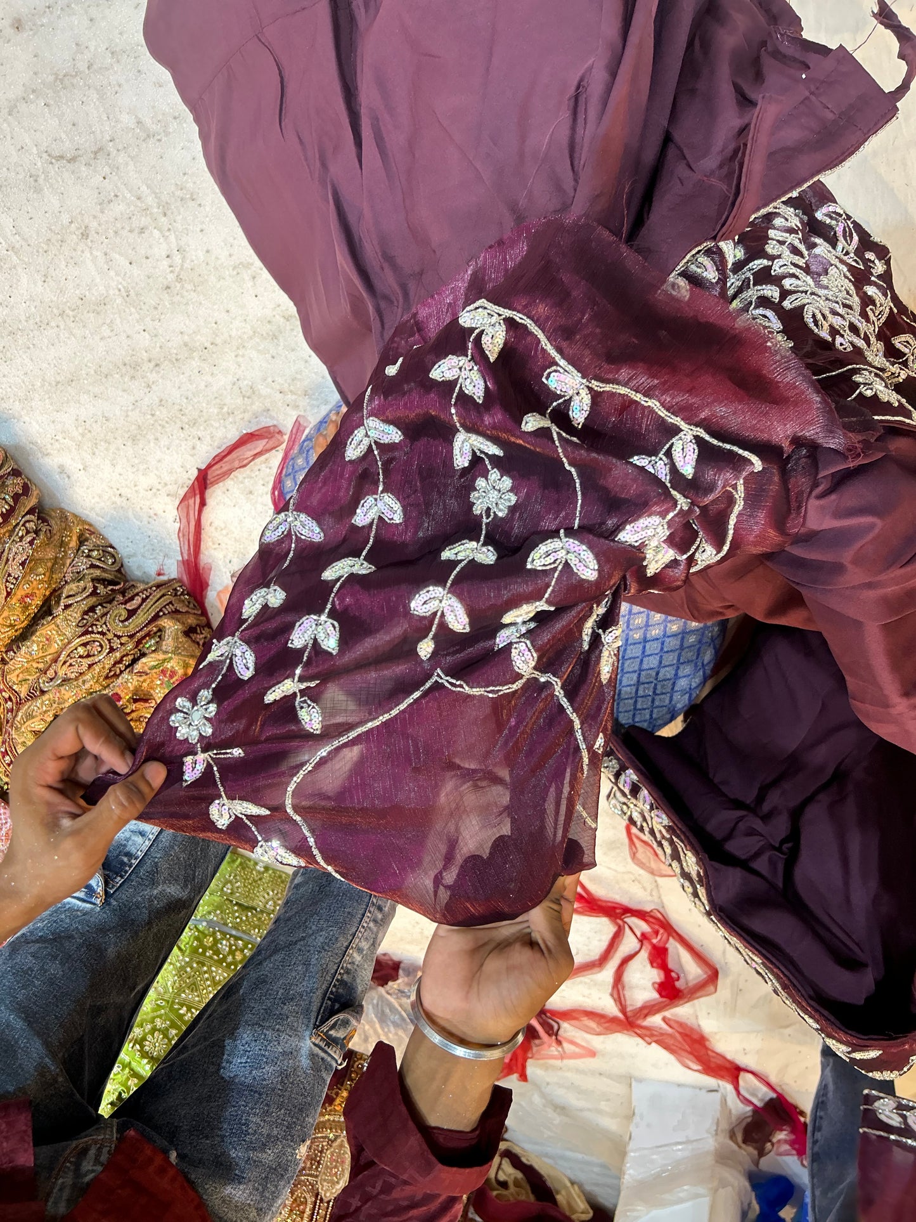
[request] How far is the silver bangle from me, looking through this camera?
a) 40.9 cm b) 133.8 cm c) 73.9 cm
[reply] c) 73.9 cm
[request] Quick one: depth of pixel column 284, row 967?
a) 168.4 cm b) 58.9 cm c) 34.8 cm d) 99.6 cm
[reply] d) 99.6 cm
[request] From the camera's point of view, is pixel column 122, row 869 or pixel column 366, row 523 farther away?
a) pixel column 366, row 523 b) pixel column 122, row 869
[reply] b) pixel column 122, row 869
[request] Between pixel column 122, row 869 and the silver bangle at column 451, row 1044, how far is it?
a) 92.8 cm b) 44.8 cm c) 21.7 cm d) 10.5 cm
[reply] b) 44.8 cm
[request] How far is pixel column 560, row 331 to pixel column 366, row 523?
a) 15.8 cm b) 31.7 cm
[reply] a) 15.8 cm
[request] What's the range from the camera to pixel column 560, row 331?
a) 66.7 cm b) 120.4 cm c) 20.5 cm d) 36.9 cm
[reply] a) 66.7 cm
